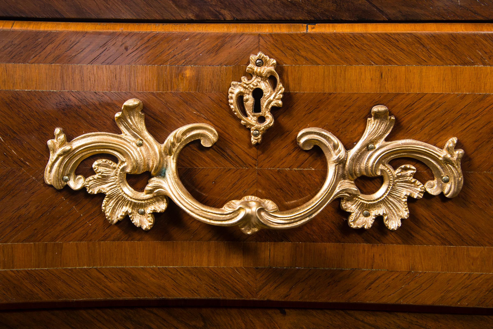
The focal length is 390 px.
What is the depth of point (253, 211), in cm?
17.6
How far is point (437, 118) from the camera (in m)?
0.191
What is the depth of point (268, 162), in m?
0.193
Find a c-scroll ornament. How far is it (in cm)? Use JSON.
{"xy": [251, 206], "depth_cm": 17.7}
